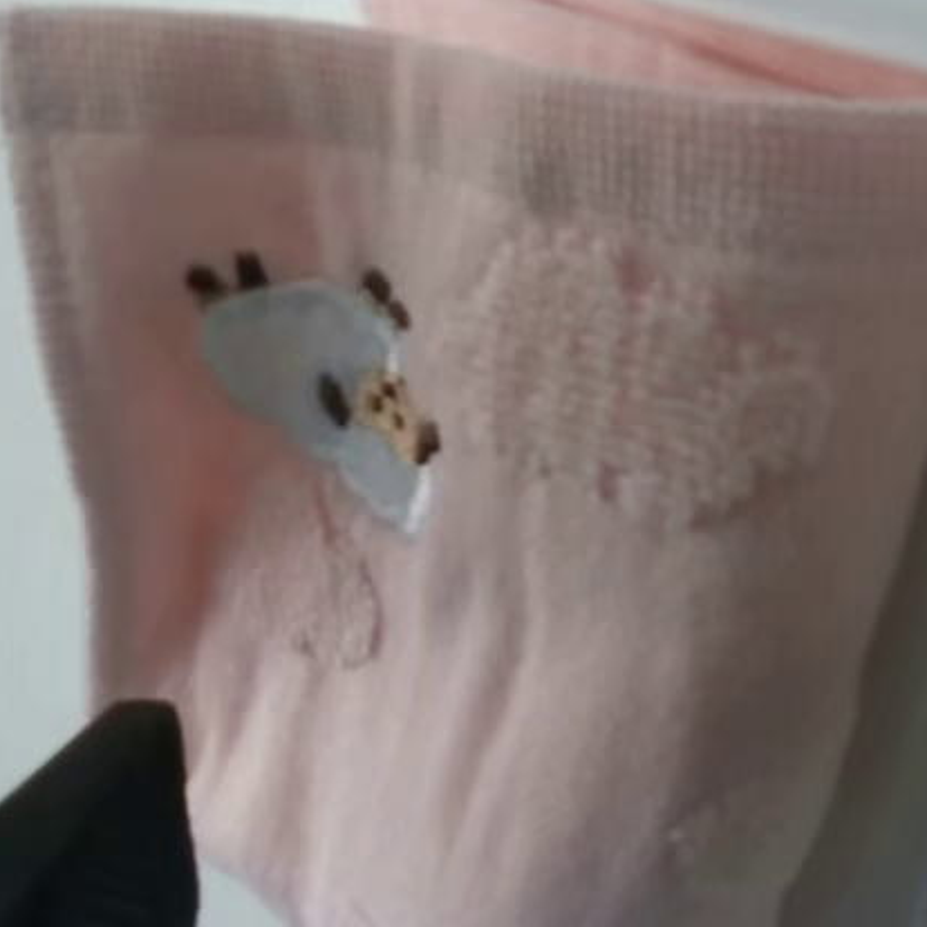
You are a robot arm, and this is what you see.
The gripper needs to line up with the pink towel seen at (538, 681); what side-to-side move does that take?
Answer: Left by 2 mm.
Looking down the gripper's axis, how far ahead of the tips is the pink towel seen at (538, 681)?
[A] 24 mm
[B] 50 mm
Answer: [A] 24 mm
